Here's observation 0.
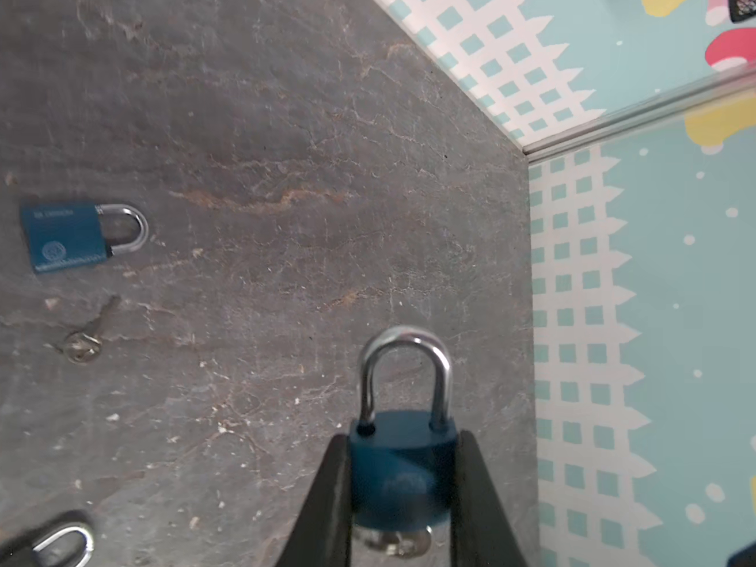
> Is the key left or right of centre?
left
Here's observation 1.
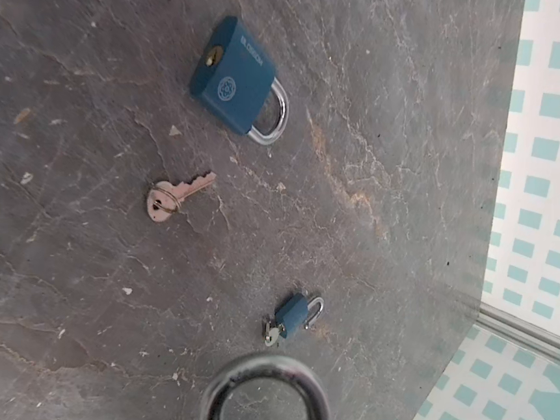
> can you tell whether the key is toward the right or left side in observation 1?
left
